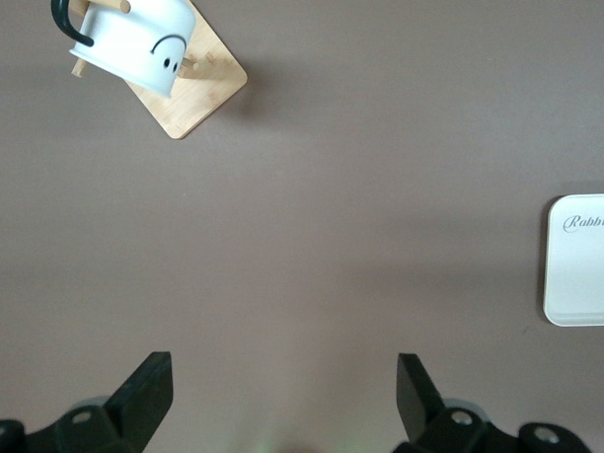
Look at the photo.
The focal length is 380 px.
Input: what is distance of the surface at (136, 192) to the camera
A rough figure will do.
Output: approximately 65 cm
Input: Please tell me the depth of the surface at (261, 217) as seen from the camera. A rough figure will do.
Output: approximately 64 cm
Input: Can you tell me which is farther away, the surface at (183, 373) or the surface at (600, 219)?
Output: the surface at (183, 373)
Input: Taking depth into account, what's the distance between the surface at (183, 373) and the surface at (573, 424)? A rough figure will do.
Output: approximately 71 cm
